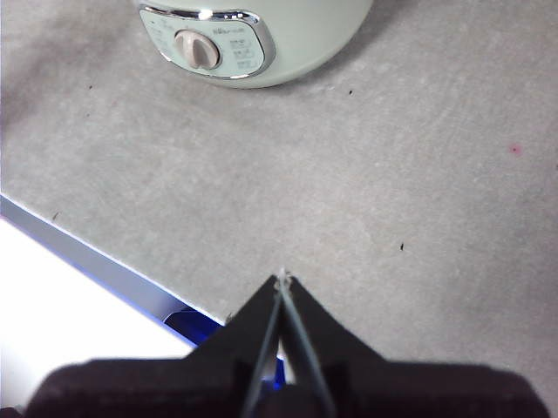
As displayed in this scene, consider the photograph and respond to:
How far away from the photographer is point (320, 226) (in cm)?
35.9

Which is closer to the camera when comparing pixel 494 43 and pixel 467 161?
pixel 467 161

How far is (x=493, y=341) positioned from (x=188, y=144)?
1.082 ft

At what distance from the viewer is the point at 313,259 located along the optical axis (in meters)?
0.349

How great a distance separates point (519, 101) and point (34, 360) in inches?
20.00

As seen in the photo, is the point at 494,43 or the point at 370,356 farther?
the point at 494,43

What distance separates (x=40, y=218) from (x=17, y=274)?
0.199ft

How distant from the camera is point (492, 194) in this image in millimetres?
339

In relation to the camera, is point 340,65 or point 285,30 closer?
point 285,30

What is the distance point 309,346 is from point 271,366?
0.090ft

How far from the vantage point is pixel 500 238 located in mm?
326

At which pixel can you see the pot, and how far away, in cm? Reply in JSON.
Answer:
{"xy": [262, 39], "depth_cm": 32.5}

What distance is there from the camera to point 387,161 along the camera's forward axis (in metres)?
0.367

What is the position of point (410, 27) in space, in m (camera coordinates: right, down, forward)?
(0.129, -0.188, 0.410)

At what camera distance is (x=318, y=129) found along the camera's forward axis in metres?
0.391

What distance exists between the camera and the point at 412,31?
0.408m

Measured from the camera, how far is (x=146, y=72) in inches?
17.89

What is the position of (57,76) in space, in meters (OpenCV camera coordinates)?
(-0.275, -0.159, 0.476)
